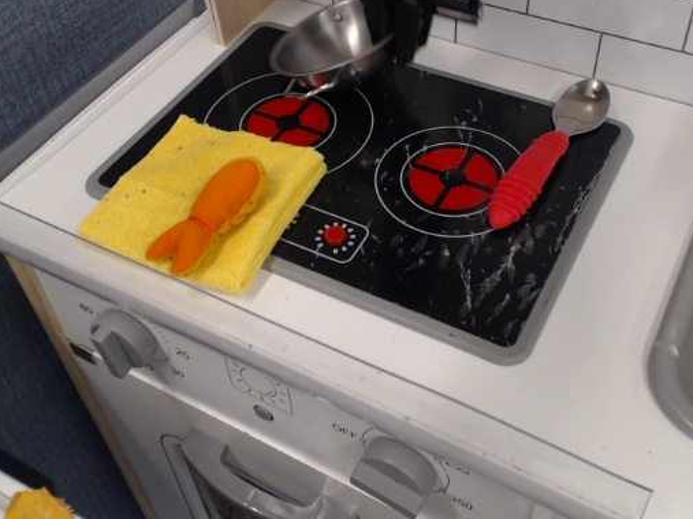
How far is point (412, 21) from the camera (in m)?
0.49
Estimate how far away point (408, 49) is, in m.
0.50
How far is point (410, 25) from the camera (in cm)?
48.9
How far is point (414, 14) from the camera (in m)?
0.48
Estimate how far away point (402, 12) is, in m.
0.49
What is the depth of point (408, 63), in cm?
51.2
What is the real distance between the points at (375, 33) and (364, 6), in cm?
1.9
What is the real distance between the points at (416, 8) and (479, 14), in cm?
3.6
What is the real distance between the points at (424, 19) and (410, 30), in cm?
1.0
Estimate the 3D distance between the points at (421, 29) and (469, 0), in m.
0.03
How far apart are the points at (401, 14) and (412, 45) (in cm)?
2.2
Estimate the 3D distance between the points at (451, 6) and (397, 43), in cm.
6.1
